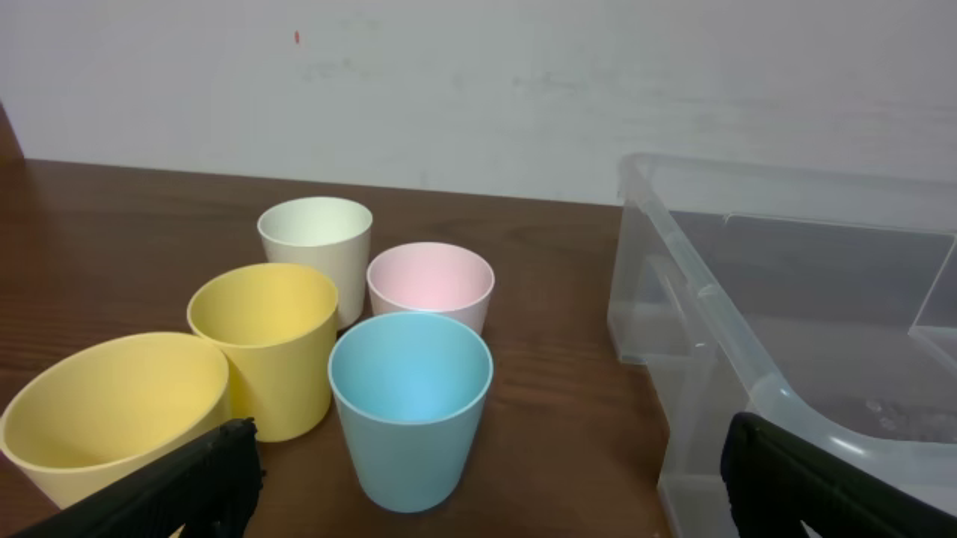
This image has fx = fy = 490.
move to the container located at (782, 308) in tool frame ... Right 259 millimeters / down 140 millimeters / forward 289 millimeters
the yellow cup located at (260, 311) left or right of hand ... Left
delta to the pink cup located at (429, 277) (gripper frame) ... Left 40 millimeters / down 95 millimeters / forward 258 millimeters
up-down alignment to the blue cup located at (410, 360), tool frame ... Down 96 millimeters
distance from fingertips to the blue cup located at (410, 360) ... 188 millimeters
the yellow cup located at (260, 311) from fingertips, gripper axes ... Left 143 millimeters / down 89 millimeters / forward 198 millimeters
